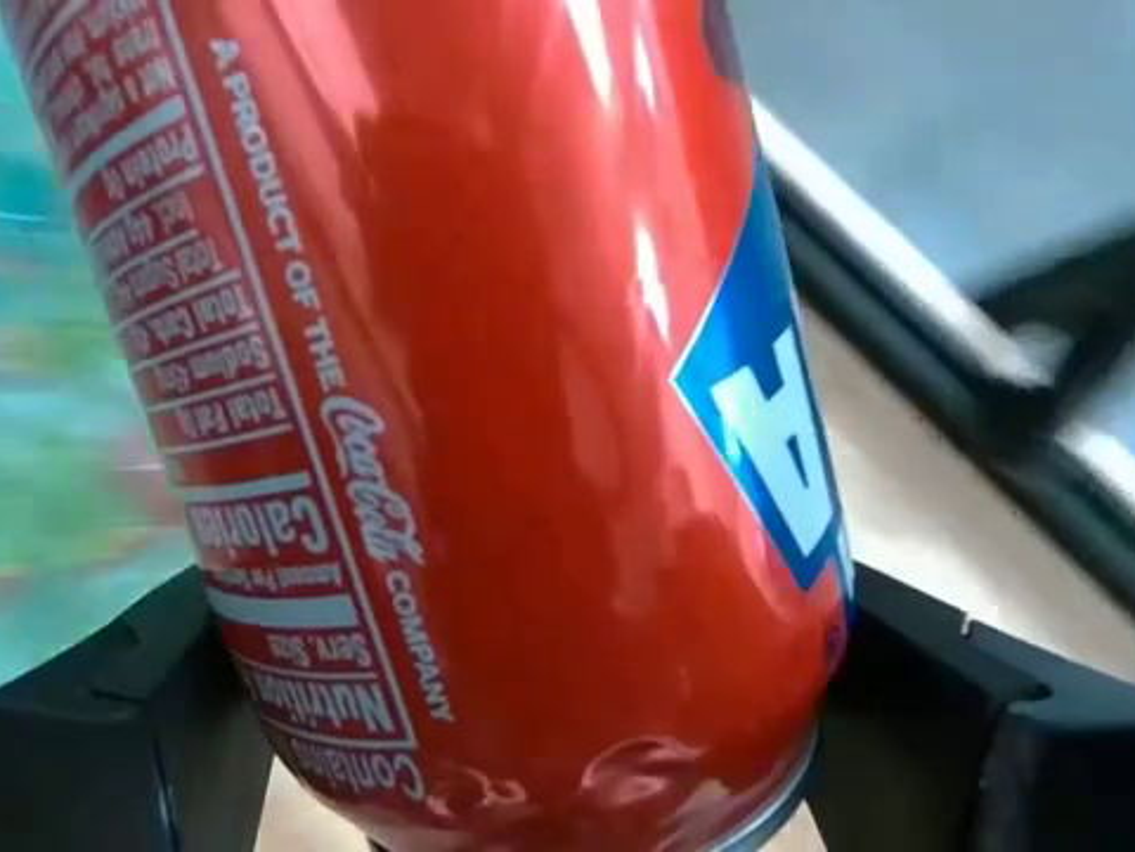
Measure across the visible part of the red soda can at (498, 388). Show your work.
True size ≈ 5.6 cm
Endpoints: (167, 472), (796, 314)
Size in pixels = sqrt((796 - 167)^2 + (472 - 314)^2) = 649 px
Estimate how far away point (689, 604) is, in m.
0.061
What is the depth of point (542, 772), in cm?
6.1
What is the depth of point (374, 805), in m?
0.065
